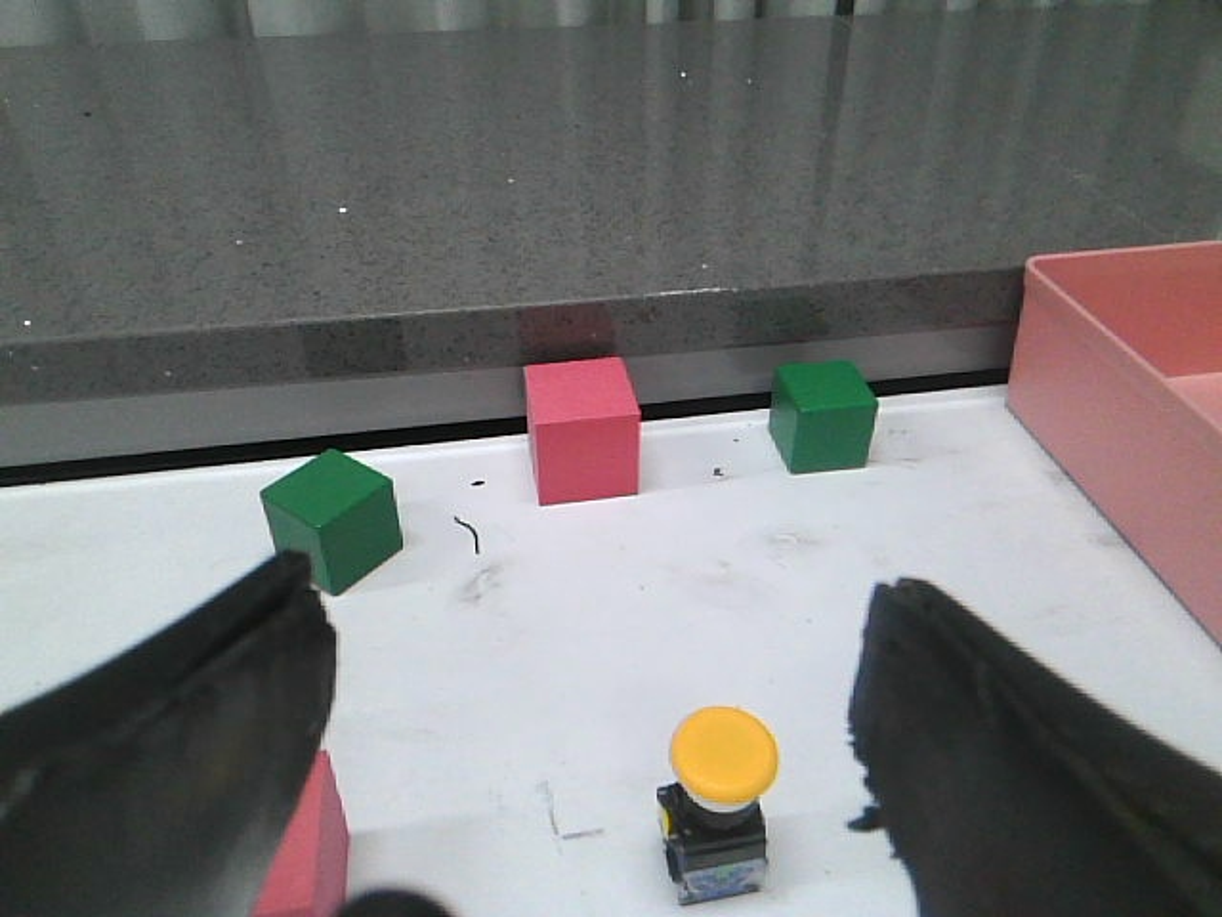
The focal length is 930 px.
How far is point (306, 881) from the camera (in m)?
0.312
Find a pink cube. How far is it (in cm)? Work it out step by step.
Pixel: (583, 411)
Opposite edges: (577, 362), (592, 499)
Apparent size = sqrt((592 - 577)^2 + (499 - 362)^2) = 138 px
True size: about 8.2 cm
Distance from the camera = focal length * true size / apparent size = 930 * 8.2 / 138 = 55.3 cm
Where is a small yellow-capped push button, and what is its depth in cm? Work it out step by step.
Pixel: (722, 753)
Opposite edges: (671, 756), (778, 756)
Apparent size = 778 - 671 = 107 px
True size: about 3.8 cm
Distance from the camera = focal length * true size / apparent size = 930 * 3.8 / 107 = 33.0 cm
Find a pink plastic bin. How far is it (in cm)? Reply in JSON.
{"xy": [1117, 354], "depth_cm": 51.5}
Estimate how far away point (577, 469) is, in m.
0.541
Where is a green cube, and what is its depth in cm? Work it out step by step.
Pixel: (333, 514)
Opposite edges: (299, 466), (372, 569)
Apparent size = sqrt((372 - 299)^2 + (569 - 466)^2) = 126 px
True size: about 6.7 cm
Distance from the camera = focal length * true size / apparent size = 930 * 6.7 / 126 = 49.5 cm
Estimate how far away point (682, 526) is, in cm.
54.1
